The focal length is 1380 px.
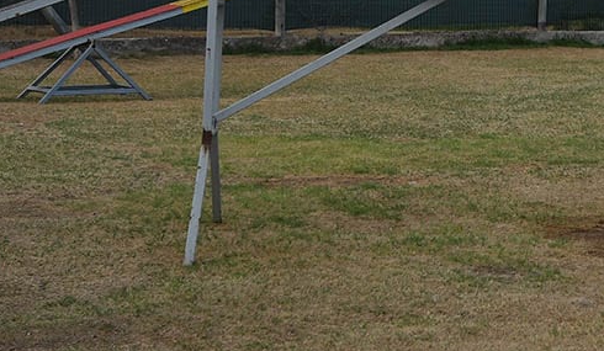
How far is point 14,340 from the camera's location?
5.05 meters

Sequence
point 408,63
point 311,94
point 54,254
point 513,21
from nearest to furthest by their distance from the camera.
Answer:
point 54,254 < point 311,94 < point 408,63 < point 513,21

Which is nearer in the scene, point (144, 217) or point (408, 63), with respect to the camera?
point (144, 217)

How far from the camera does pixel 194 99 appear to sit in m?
12.9

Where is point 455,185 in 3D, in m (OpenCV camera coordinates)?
(0.92, 0.06, 8.27)

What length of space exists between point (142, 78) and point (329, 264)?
9077 mm

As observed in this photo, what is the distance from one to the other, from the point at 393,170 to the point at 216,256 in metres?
2.64

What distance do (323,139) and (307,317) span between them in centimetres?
485

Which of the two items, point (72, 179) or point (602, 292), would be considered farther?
point (72, 179)

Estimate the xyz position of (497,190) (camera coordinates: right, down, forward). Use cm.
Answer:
(115, 9, 810)

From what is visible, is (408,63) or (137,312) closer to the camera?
(137,312)

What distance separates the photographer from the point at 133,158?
9160 mm

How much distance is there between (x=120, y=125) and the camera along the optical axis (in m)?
10.8

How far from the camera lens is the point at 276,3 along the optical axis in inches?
745

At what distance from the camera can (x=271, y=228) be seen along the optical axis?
276 inches

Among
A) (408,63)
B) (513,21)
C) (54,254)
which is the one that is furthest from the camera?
(513,21)

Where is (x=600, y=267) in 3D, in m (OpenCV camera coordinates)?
(1.35, 0.42, 6.23)

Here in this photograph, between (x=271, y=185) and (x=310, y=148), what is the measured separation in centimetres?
152

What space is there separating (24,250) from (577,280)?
254cm

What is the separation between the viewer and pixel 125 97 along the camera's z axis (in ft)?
42.2

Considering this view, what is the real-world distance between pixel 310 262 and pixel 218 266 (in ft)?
1.40

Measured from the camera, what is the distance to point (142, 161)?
9.02 m

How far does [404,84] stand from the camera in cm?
1434
